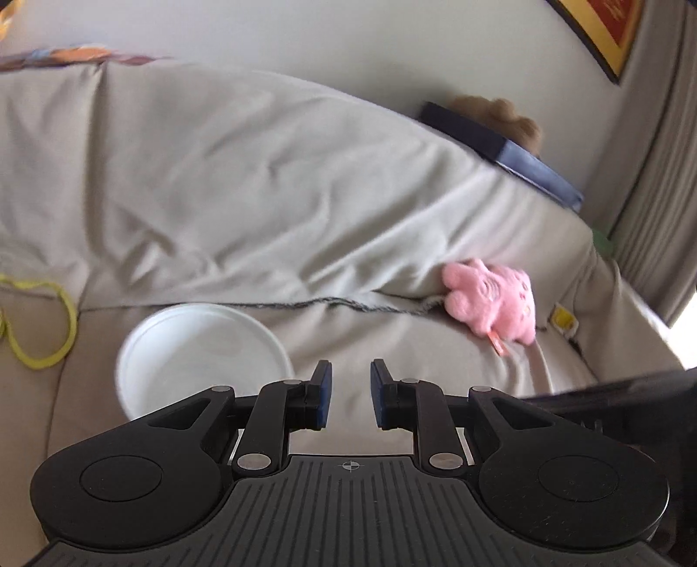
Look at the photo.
Depth comparison between the round white plastic bowl at (200, 349) and pixel (505, 345): which is farther? -> Pixel (505, 345)
Give me the range from the camera to pixel (406, 88). -> 56.4 centimeters
Identify the one closer to the camera: pixel (529, 153) or pixel (504, 87). -> Pixel (529, 153)
